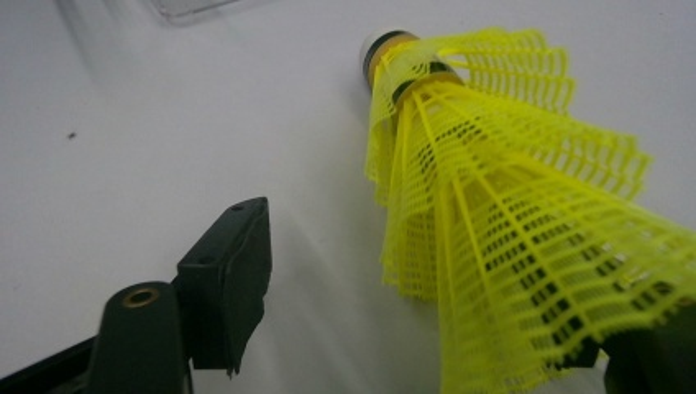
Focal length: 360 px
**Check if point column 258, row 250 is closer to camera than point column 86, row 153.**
yes

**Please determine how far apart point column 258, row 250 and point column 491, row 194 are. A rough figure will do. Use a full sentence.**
The actual distance between point column 258, row 250 and point column 491, row 194 is close to 2 in.

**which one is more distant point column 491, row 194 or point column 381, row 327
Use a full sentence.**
Between point column 491, row 194 and point column 381, row 327, the greater distance from the camera belongs to point column 381, row 327.

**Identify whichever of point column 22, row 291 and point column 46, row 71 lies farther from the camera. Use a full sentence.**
Between point column 22, row 291 and point column 46, row 71, the one lying at greater depth is point column 46, row 71.

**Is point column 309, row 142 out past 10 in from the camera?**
no

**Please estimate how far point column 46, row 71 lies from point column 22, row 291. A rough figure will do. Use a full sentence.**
A straight line from point column 46, row 71 to point column 22, row 291 would be 4 in long.

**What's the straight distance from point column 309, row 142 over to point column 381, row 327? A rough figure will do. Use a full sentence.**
The real-world distance between point column 309, row 142 and point column 381, row 327 is approximately 3 in.

